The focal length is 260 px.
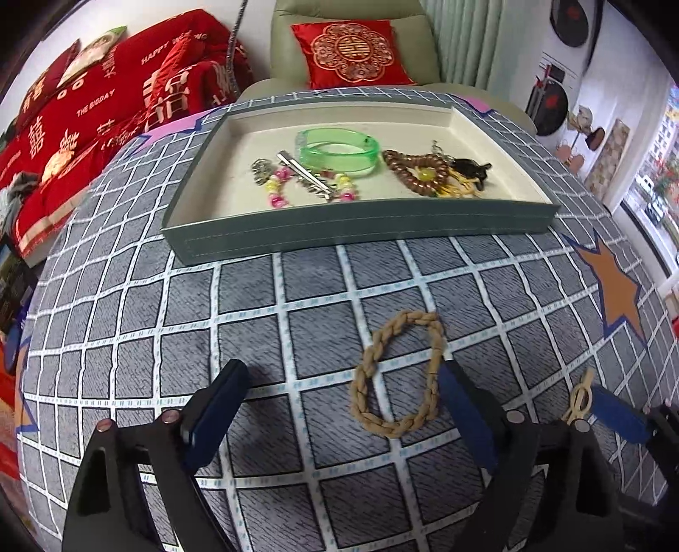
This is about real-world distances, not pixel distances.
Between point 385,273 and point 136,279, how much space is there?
17.4 centimetres

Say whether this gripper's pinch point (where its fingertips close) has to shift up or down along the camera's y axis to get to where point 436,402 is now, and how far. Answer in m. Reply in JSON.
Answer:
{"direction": "down", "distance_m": 0.018}

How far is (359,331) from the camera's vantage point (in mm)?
130

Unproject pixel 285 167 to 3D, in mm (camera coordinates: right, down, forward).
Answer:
(-45, -99, 191)

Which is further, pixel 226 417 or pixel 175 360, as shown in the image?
pixel 175 360

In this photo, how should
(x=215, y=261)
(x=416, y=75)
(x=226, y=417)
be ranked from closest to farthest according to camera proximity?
(x=226, y=417) < (x=215, y=261) < (x=416, y=75)

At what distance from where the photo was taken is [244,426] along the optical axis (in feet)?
0.34

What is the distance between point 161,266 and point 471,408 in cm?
19.7

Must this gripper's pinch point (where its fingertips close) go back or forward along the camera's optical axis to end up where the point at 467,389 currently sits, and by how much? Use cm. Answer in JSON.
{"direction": "back", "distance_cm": 4.9}

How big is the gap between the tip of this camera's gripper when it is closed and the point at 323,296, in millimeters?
35

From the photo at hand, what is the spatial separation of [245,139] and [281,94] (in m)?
0.21

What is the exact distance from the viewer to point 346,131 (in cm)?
21.8

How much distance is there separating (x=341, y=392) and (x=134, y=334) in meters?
0.13

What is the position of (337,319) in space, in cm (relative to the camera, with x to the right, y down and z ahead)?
(-0.3, 1.5, 13.4)

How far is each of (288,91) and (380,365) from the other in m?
0.78

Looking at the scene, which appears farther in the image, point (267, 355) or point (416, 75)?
point (416, 75)

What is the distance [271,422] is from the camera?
0.346ft

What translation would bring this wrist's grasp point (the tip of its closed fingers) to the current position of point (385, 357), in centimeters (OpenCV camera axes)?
(2.1, -0.2, -0.8)

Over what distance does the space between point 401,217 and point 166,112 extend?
2.843 feet

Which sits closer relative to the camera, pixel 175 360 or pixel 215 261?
pixel 175 360

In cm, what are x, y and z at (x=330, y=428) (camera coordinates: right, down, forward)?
(-0.5, 6.1, 10.5)

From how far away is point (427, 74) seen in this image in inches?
33.16

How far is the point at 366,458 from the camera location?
0.319 ft

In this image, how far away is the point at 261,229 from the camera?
0.451ft

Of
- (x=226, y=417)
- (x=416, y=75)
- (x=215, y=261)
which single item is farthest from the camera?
(x=416, y=75)

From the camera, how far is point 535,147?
0.978ft

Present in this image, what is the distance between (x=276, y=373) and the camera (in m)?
0.12
